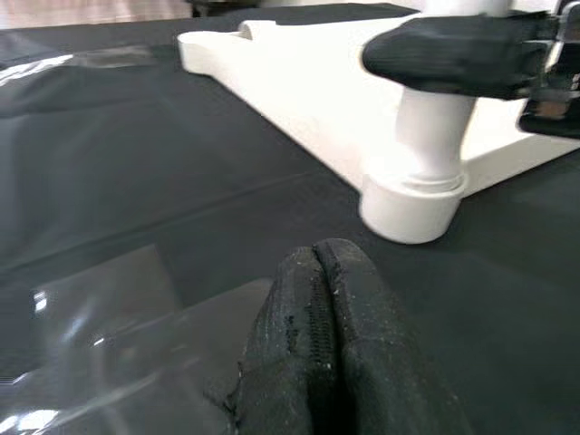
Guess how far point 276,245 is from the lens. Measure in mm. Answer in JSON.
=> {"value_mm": 207}
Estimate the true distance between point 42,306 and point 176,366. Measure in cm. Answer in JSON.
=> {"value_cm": 7.5}
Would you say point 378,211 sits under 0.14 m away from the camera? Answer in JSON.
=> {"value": false}
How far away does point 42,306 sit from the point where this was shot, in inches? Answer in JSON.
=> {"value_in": 6.7}
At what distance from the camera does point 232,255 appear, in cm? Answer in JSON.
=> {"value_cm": 20.0}
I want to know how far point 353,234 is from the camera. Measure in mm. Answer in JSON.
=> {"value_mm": 215}
